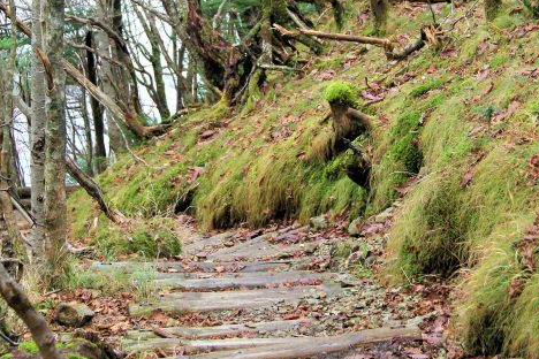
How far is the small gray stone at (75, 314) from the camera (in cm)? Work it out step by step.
Edge pixels: (53, 315), (94, 316)
Actual size ≈ 27.0 cm
Apparent size = √((94 - 53)² + (316 - 315)²) = 41 px
Focal length ≈ 850 px
Depth = focal length × actual size / apparent size = 850 × 27.0 / 41 = 559.8 cm
